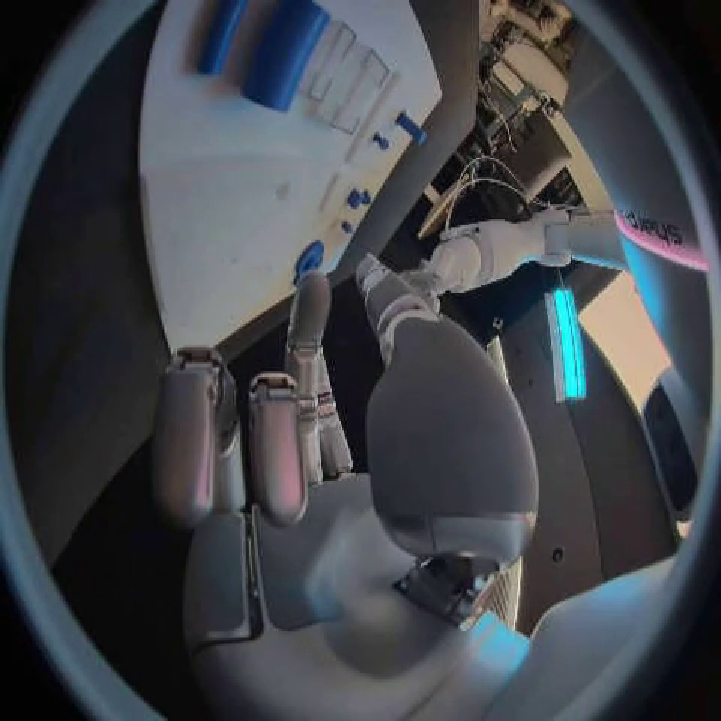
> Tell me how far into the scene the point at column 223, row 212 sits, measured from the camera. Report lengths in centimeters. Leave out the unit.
12.9
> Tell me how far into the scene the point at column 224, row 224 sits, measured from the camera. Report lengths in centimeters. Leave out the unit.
13.9
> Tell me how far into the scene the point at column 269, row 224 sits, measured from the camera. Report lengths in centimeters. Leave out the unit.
18.8
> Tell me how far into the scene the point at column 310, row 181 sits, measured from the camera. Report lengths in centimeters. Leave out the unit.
18.9
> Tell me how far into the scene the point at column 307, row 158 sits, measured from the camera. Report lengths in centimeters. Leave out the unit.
16.0
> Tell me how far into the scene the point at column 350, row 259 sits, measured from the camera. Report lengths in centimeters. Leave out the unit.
54.7
